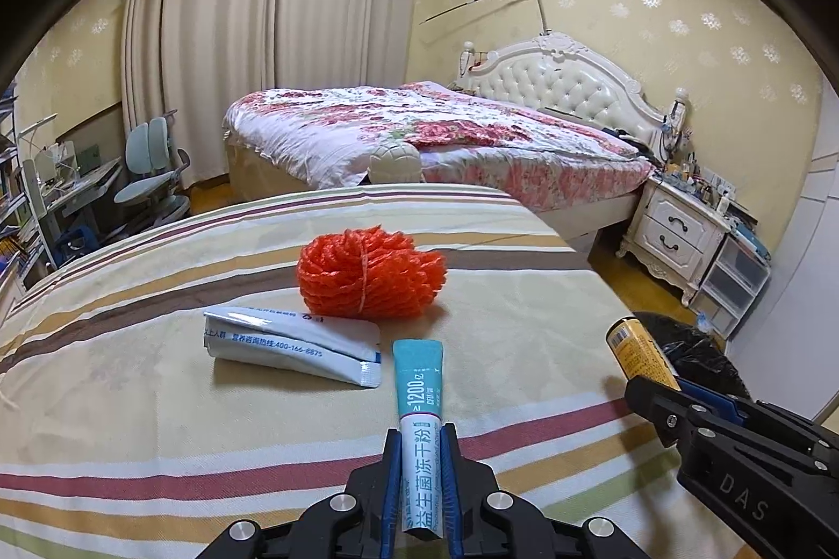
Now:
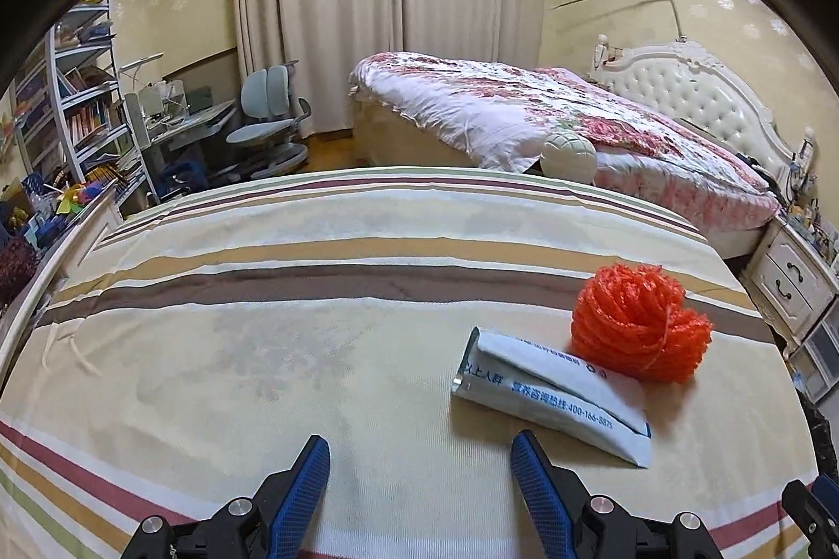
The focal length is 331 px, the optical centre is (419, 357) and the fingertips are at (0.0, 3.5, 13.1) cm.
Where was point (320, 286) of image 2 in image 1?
[151, 311]
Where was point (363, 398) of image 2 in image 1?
[167, 375]
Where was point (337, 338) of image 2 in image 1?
[157, 342]
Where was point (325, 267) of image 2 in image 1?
[156, 297]
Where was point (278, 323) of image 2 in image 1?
[124, 341]
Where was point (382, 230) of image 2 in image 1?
[200, 261]
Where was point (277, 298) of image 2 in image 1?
[124, 325]
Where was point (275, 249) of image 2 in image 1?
[128, 291]
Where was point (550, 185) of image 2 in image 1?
[348, 193]
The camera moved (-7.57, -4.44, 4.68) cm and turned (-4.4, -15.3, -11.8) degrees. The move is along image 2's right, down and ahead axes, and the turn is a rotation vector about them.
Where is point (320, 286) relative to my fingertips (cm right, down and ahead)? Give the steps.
Match in image 1: (151, 311)
Lens distortion: too large to triangulate
Depth ≈ 17.4 cm
Right of the camera ≈ -5.5 cm
Down from the camera ≈ -3.9 cm
Offset = (right, down, depth) - fingertips = (-5.5, -3.9, 17.4) - (0.0, 3.5, 13.1) = (-5.5, -7.4, 4.3) cm
Between the fingers? no
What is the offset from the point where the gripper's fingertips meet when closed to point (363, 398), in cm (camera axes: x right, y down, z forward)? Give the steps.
Match in image 1: (167, 375)
Lens distortion: too large to triangulate
Depth ≈ 13.3 cm
Right of the camera = (x - centre x) × depth / focal length = (363 - 419) × 13.3 / 331 = -2.3 cm
Down from the camera = (y - centre y) × depth / focal length = (398 - 357) × 13.3 / 331 = 1.6 cm
Offset = (right, down, depth) - fingertips = (-2.3, 1.6, 13.3) - (0.0, 3.5, 13.1) = (-2.3, -1.9, 0.2) cm
Between the fingers? maybe
